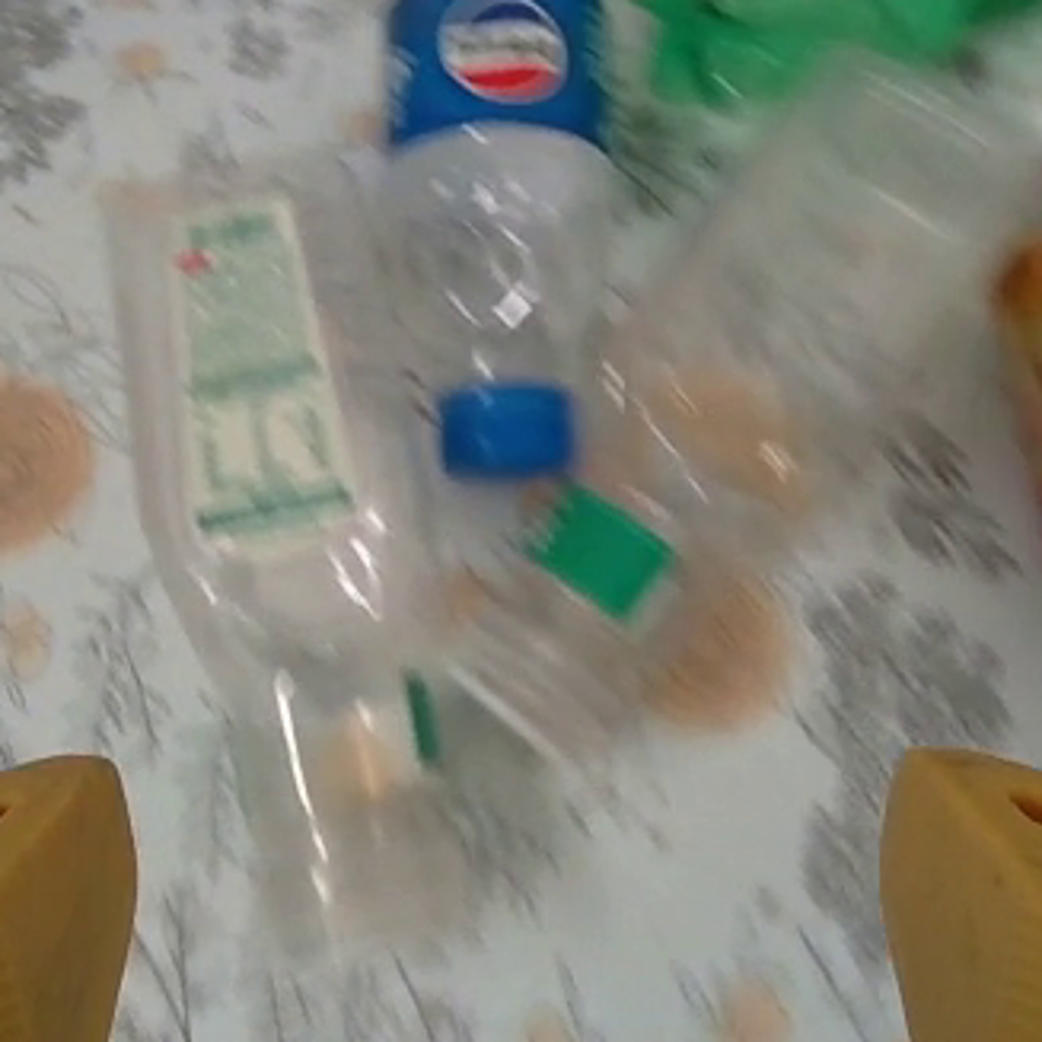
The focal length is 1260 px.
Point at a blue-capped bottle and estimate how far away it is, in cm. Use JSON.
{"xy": [492, 195], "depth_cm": 27.8}
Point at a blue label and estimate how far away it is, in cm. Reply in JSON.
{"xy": [492, 43], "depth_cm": 28.1}
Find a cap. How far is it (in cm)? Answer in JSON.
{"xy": [501, 428], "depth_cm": 27.4}
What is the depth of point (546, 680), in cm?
24.8
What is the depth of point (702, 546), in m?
0.278
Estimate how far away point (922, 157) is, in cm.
28.5
